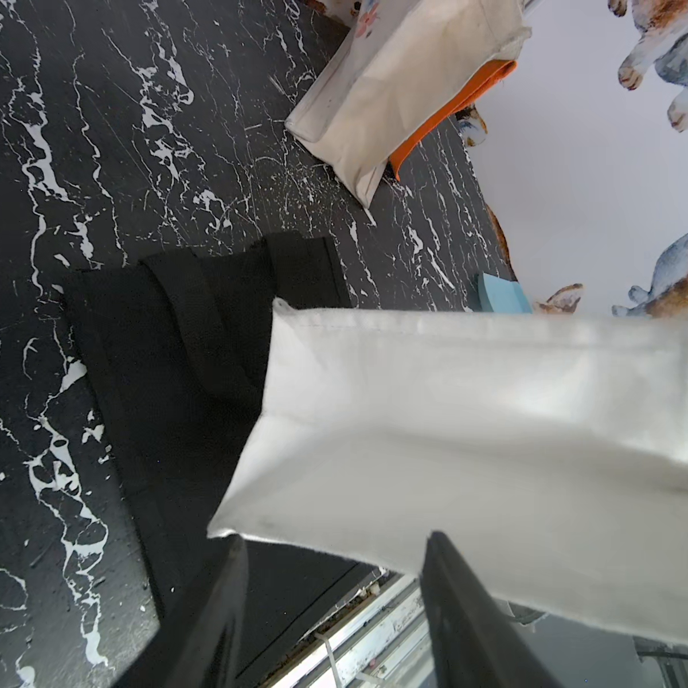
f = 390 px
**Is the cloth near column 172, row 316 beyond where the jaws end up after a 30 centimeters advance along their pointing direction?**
no

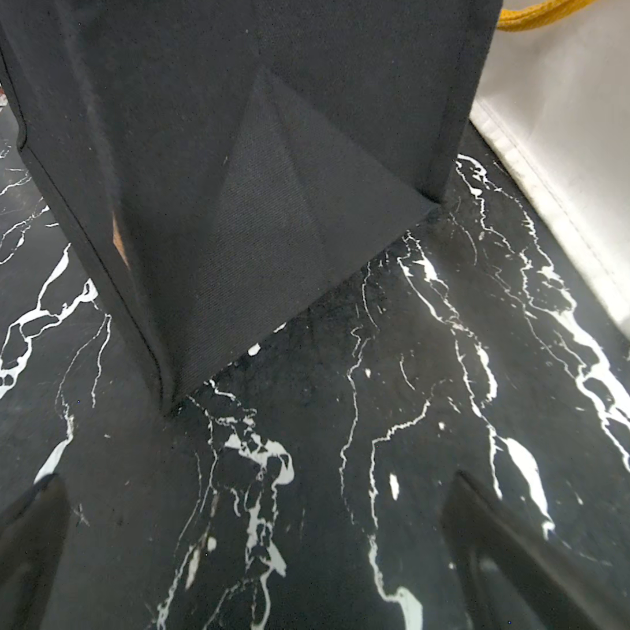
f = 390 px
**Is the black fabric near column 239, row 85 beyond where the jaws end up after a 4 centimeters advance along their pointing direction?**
yes

